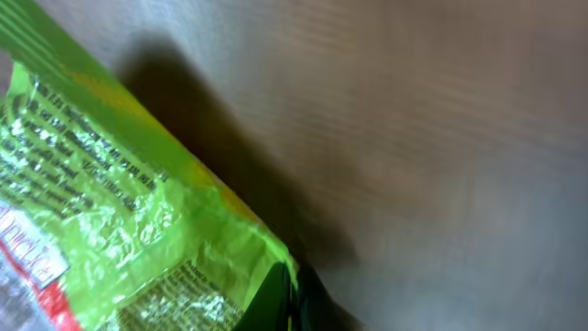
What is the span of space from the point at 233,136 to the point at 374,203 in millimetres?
47

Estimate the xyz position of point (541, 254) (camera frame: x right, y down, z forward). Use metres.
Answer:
(0.068, 0.025, 0.084)

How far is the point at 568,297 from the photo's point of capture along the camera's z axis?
8.5 cm

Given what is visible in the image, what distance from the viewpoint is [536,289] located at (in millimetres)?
86

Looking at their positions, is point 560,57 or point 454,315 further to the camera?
point 454,315

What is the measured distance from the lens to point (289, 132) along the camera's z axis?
0.090 metres

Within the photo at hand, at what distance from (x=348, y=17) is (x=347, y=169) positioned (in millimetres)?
41

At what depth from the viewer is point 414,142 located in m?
0.084

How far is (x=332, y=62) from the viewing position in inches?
3.28

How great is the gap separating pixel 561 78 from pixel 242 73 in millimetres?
82

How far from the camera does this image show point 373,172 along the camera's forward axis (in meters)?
0.088

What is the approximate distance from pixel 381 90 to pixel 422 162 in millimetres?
23

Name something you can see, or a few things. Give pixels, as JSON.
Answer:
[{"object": "crinkled green bag", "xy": [118, 203]}]

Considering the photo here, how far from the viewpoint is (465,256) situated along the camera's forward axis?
0.088 meters

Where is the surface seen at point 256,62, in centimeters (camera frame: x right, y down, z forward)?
(-1.1, -3.0, 8.8)

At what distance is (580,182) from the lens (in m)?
0.078

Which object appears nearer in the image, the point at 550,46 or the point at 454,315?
the point at 550,46
